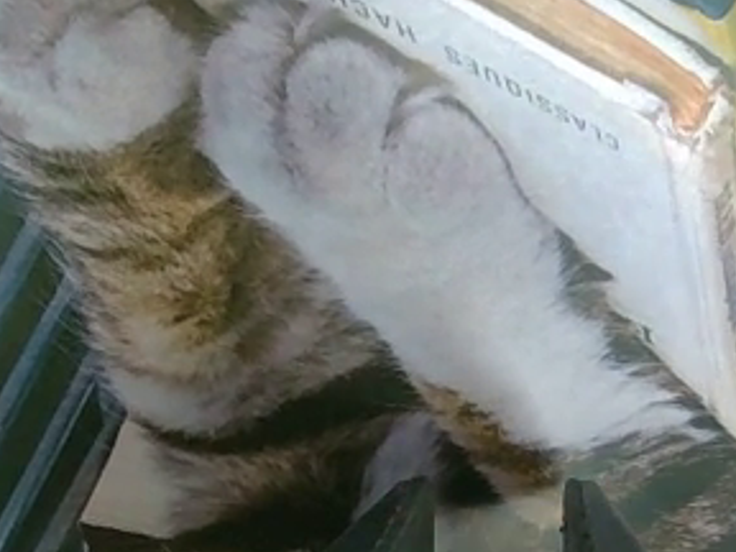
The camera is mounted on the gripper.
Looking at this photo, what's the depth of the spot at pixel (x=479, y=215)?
14.3cm

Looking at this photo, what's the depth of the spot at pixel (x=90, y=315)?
13.9cm

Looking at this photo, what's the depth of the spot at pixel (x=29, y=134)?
13.5cm

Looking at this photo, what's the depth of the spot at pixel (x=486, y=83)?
13.9cm

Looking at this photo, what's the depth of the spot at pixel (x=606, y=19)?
13.8cm

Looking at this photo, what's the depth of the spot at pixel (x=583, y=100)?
14.1cm

